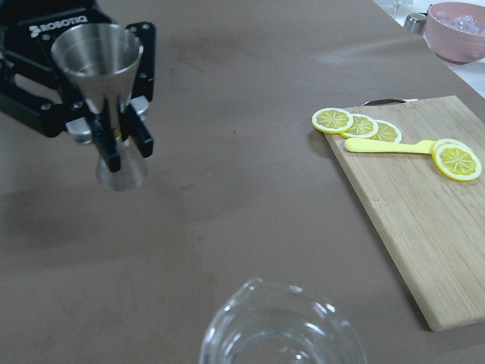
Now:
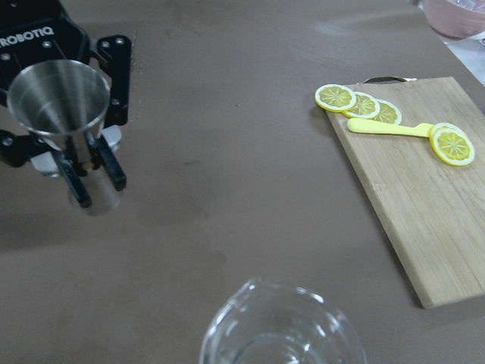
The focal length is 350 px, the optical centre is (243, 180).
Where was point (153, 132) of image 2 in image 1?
[152, 160]
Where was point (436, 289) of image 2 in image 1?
[443, 309]
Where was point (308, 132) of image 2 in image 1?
[305, 154]
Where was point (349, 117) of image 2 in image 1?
[347, 137]
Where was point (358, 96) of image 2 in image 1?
[355, 118]
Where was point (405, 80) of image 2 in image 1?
[404, 101]
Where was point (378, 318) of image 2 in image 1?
[380, 342]
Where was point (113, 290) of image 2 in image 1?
[100, 313]
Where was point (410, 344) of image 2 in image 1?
out of view
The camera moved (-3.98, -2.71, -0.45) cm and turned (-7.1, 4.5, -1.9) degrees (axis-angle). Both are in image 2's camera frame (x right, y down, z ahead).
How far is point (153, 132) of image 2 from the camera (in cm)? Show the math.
Match in image 1: (152, 160)
Lens distortion: small
With the camera's turn undone = (152, 160) rotated by (7.1, -4.5, 1.9) degrees = (122, 111)
Shift in x = 122 − 153 = -31 px
Pixels from centre = 122 − 243 = -121 px
Depth = (focal length × move right − pixels from centre × move ahead) ÷ shift = (350 × (-3.98) − (-121) × (-0.45)) ÷ (-31) = (-1393 − 54.45) ÷ (-31) = -1447.45 ÷ (-31) = 46.7 cm
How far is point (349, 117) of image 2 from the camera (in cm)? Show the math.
Match in image 1: (347, 137)
Lens distortion: small
With the camera's turn undone = (347, 137) rotated by (7.1, -4.5, 1.9) degrees = (322, 96)
Shift in x = 322 − 349 = -27 px
Pixels from centre = 322 − 243 = 79 px
Depth = (focal length × move right − pixels from centre × move ahead) ÷ shift = (350 × (-3.98) − 79 × (-0.45)) ÷ (-27) = (-1393 − (-35.55)) ÷ (-27) = -1357.45 ÷ (-27) = 50.3 cm
